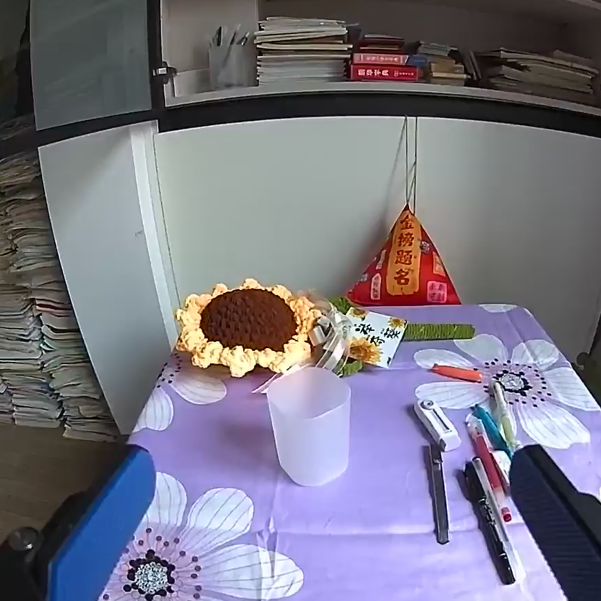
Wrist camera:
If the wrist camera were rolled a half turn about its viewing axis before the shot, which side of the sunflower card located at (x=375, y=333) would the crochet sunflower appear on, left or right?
right
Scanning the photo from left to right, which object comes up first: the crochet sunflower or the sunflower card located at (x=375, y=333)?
the crochet sunflower
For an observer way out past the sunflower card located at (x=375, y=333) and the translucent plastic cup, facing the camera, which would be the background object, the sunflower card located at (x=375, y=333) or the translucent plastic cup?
the translucent plastic cup
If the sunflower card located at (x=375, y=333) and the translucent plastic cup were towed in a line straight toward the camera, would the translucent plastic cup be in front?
yes
